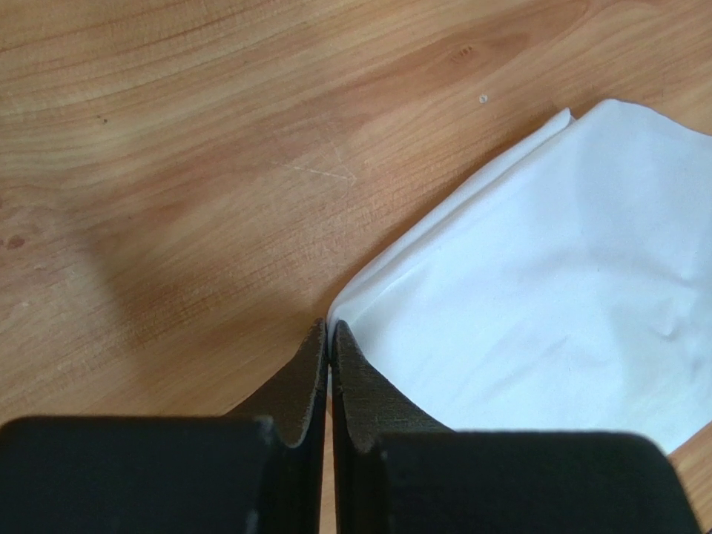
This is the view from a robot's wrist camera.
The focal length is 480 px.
In camera coordinates, the spot at [36, 61] has a depth of 11 centimetres.
From where the picture was taken, the spot at [132, 484] is about 3 centimetres away.
The spot at [280, 97] has a depth from the camera of 14 centimetres.
Measured in 3D, the distance from the spot at [280, 97] to the spot at [228, 331] is 7 centimetres.
The range from the camera to the spot at [308, 300] is 15 centimetres.
